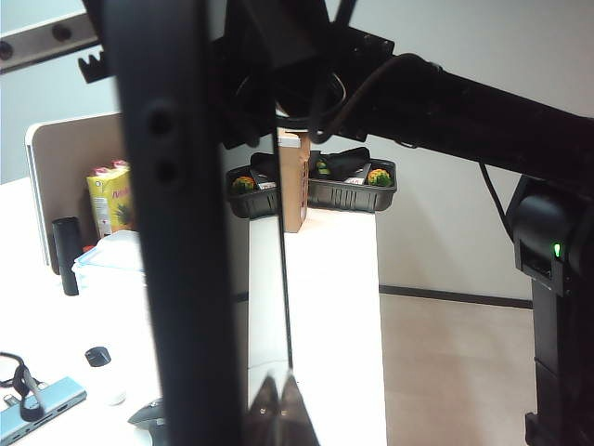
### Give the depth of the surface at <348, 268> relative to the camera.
approximately 109.3 cm

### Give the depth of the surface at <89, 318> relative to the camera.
approximately 81.3 cm

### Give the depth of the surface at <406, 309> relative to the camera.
approximately 237.8 cm

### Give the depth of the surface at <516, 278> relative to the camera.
approximately 235.9 cm

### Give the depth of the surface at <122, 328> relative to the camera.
approximately 78.9 cm

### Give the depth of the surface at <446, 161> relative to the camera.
approximately 217.8 cm

